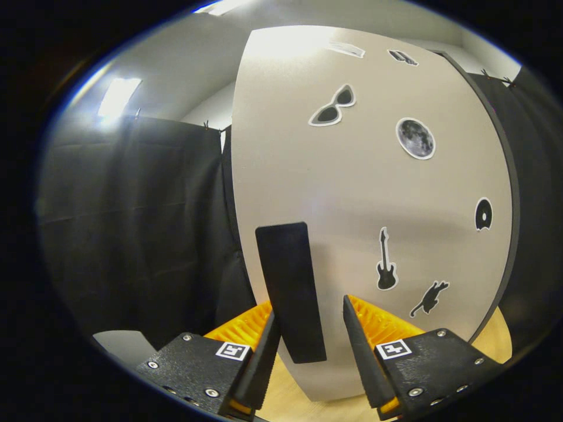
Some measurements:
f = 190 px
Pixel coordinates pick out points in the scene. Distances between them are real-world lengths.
As the crow flies, the spot at (184,276) to the spot at (152,167) is 69 cm.
The distance between the lens and the spot at (208,190) is 114 cm.
From the lens, the spot at (204,278) is about 99 cm away.
The camera sees the spot at (168,212) at a depth of 91 cm.
From where the picture was taken, the spot at (184,276) is about 90 cm away.
The camera is separated from the spot at (152,167) by 85 cm.
The depth of the spot at (168,261) is 85 cm.
Measured from the camera, the spot at (170,274) is 84 cm away.
